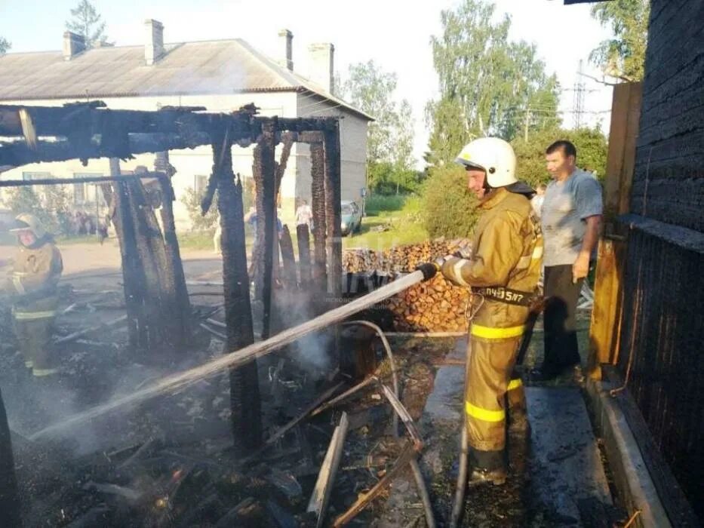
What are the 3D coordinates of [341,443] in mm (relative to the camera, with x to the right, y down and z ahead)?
(-82, 1393, 3889)

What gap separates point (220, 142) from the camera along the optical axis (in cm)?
400

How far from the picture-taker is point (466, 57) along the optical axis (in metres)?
35.9

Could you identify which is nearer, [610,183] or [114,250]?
[610,183]

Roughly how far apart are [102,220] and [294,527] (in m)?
22.4

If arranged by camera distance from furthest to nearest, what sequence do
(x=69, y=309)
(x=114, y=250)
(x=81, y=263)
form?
(x=114, y=250)
(x=81, y=263)
(x=69, y=309)

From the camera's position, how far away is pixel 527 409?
4.45 m

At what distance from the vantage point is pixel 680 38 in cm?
319

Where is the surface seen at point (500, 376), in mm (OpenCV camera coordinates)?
(1052, 793, 3555)

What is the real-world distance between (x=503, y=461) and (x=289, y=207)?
20.9 metres

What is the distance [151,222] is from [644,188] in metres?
5.43

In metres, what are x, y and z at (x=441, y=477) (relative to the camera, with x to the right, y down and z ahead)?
(0.67, 1.58, 3.73)

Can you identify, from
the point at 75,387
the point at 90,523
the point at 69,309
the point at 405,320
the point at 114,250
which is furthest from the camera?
the point at 114,250

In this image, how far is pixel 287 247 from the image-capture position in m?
7.35

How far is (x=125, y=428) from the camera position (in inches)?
187

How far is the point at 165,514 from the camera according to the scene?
10.6 ft

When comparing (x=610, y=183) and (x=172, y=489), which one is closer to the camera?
(x=172, y=489)

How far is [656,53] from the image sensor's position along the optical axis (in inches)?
153

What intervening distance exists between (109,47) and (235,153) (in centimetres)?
1431

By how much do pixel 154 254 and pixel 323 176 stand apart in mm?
2428

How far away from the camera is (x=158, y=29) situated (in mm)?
26578

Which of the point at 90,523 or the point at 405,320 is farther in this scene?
the point at 405,320

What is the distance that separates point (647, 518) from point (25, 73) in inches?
1396
